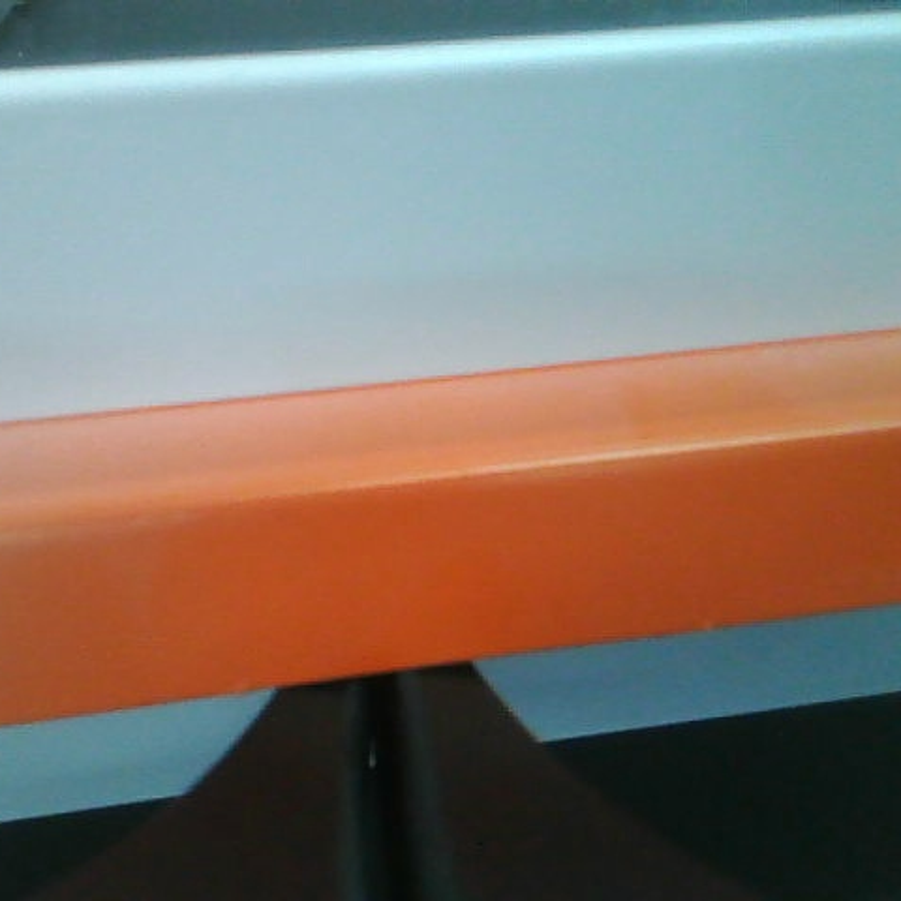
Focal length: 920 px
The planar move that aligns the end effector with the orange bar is 0.1 inches right and 1.1 inches up.
